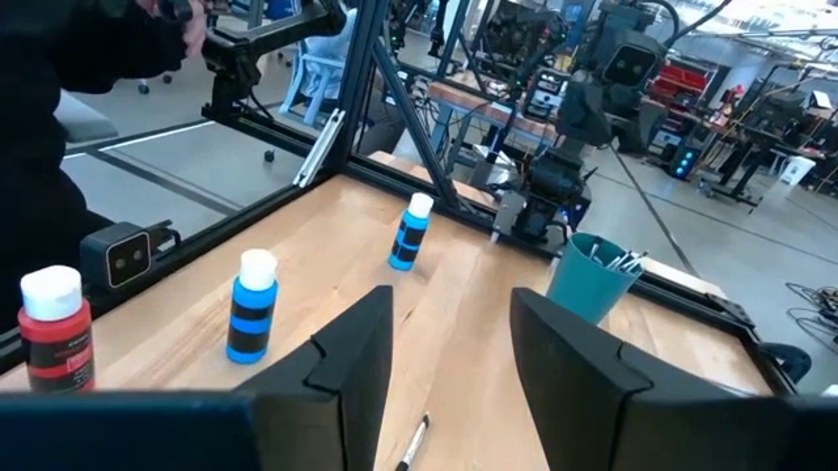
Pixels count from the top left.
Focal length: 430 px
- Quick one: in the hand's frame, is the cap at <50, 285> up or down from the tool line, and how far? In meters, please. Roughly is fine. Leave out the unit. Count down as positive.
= 0.06
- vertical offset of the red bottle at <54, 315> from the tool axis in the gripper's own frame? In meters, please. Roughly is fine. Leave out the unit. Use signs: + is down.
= 0.08
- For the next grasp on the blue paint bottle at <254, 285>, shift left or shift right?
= left
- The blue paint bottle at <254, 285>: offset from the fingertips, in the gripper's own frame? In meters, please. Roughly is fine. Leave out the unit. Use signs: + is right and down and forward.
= (-0.14, 0.10, 0.19)
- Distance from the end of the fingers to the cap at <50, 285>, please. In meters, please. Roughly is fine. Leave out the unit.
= 0.27
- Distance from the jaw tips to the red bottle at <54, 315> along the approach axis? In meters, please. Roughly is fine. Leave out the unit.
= 0.12
